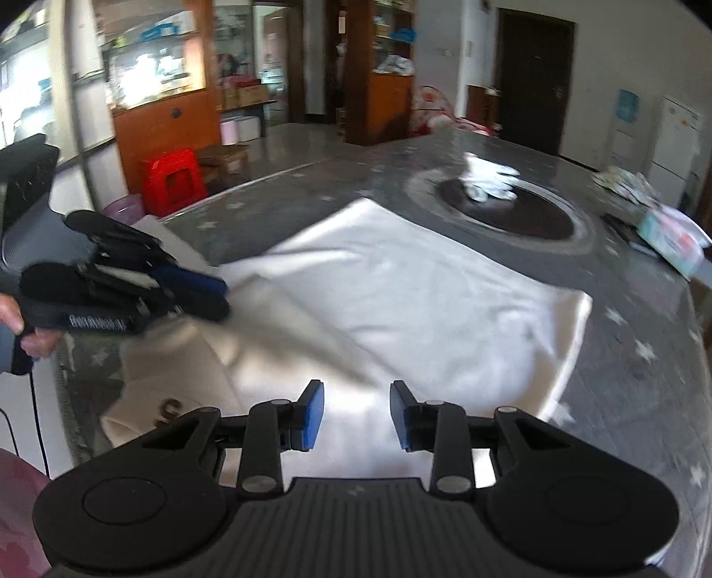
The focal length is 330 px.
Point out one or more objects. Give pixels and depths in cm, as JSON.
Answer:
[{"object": "garment", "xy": [423, 303], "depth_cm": 26.5}, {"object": "red stool", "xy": [174, 182], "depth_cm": 154.7}]

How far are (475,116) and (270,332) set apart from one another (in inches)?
159.07

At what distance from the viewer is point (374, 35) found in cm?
244.4

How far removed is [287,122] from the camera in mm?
4174

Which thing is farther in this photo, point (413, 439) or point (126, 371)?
point (126, 371)

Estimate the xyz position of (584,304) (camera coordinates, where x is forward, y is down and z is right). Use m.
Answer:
(0.245, -0.003, 0.205)

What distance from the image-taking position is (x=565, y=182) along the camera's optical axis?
1.957ft

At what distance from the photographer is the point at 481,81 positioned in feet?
10.37

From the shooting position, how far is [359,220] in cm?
36.6

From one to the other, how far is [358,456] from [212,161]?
80.70 inches

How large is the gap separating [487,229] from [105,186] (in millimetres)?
1935

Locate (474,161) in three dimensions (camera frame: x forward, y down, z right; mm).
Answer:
(497, -249, 202)

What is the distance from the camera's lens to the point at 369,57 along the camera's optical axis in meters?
2.58

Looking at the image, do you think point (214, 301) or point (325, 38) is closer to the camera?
point (214, 301)

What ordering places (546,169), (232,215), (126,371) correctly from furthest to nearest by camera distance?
(546,169), (232,215), (126,371)

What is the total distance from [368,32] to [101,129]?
2594mm

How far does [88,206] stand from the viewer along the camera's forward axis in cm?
125.7

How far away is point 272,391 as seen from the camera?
0.20 meters
